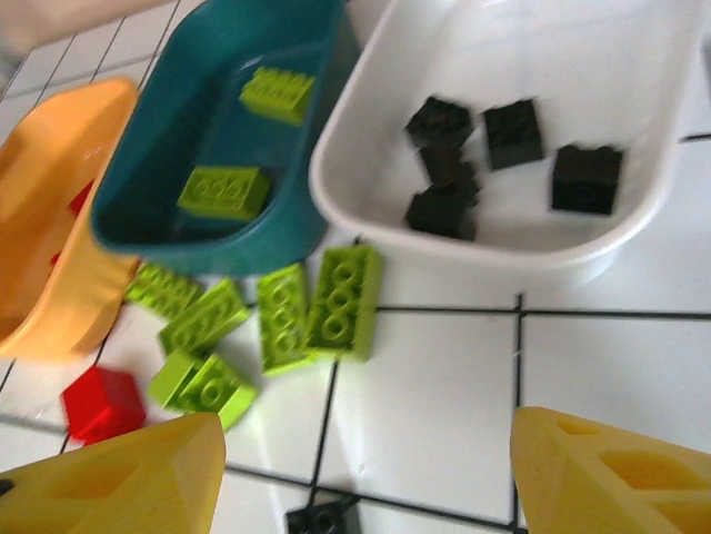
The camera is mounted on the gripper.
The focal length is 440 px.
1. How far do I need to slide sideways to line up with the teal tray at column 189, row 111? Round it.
Close to 14 cm left.
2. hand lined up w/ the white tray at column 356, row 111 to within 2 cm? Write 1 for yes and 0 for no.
0
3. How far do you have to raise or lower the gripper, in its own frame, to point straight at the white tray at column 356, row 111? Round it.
The gripper should go 4 cm up.
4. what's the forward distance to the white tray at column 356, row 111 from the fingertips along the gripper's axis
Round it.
About 20 cm along the axis.
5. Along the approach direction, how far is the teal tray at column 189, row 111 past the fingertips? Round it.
Estimated 32 cm.
